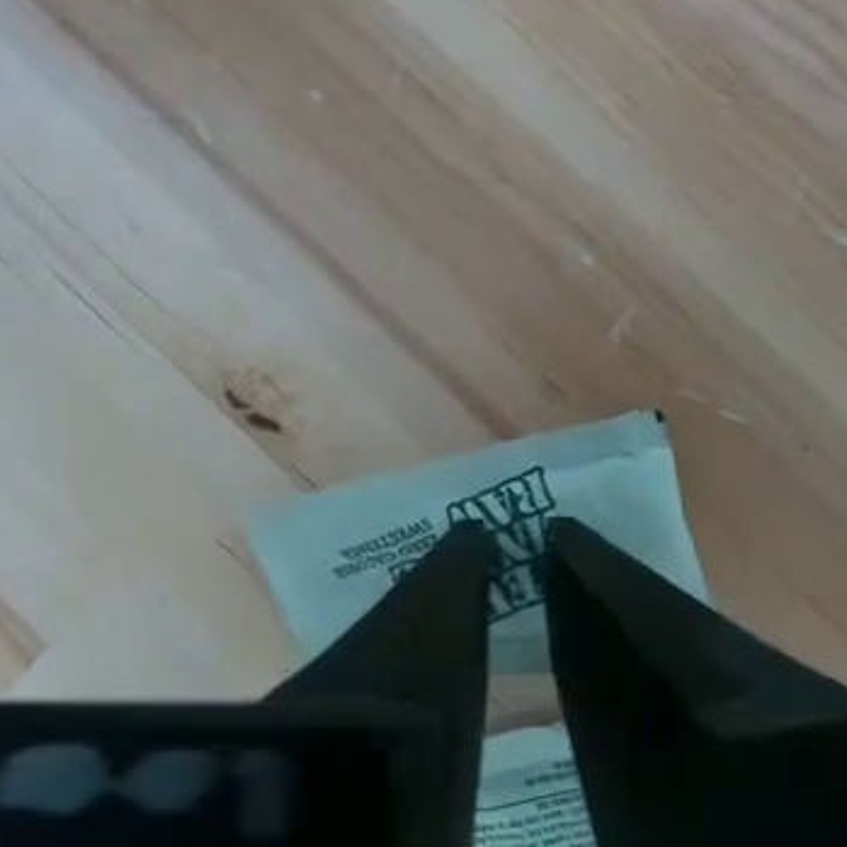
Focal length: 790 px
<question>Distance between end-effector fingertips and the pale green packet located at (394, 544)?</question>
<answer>Looks like 0.7 inches.</answer>
